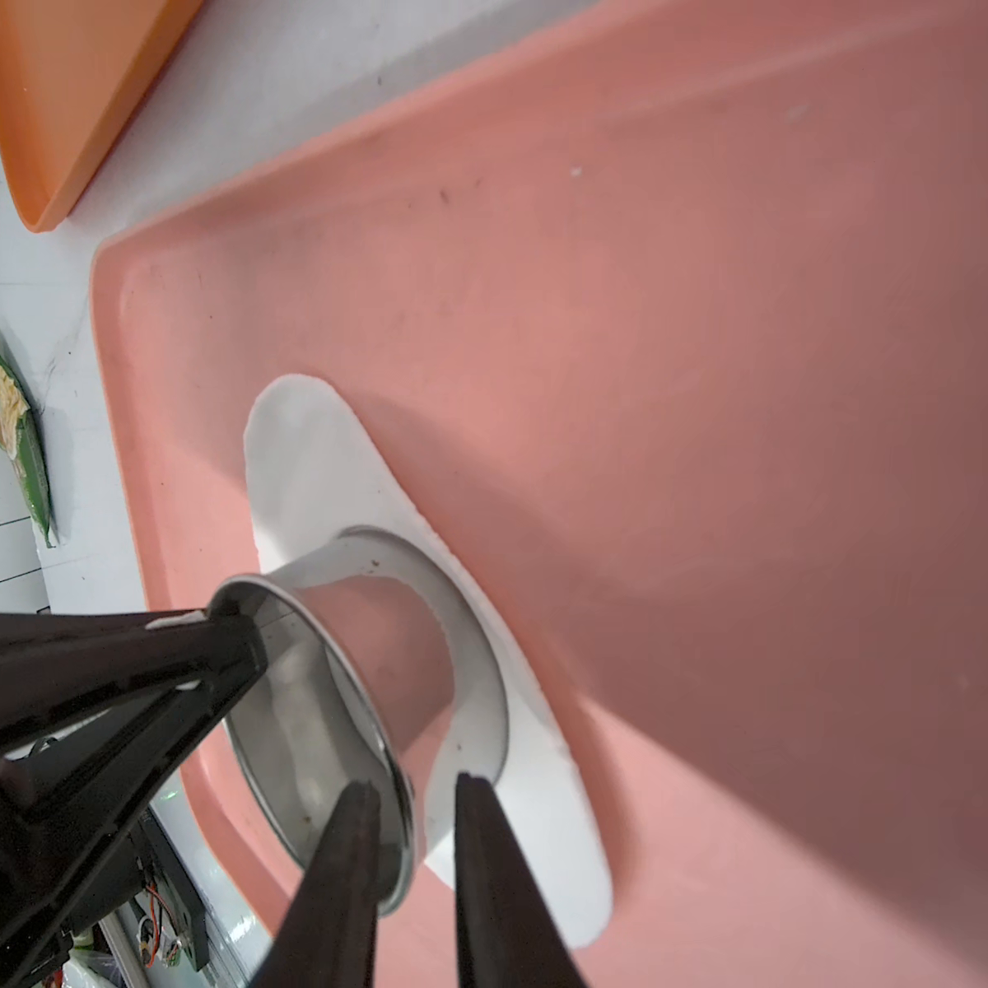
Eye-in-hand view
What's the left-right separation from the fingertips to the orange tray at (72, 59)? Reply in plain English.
Best guess: 14.3 cm to the left.
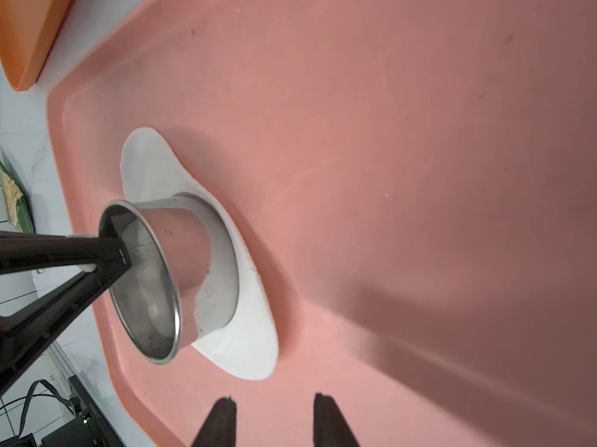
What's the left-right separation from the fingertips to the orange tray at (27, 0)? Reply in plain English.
Best guess: 20.5 cm to the left.
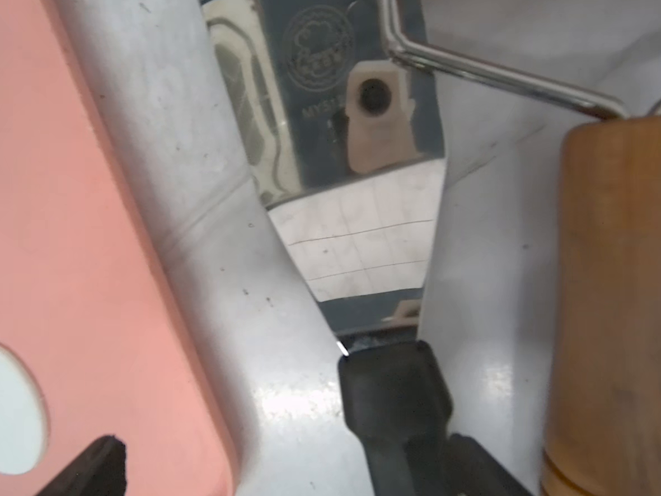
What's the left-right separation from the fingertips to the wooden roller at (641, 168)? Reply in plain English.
Best guess: 7.6 cm to the right.
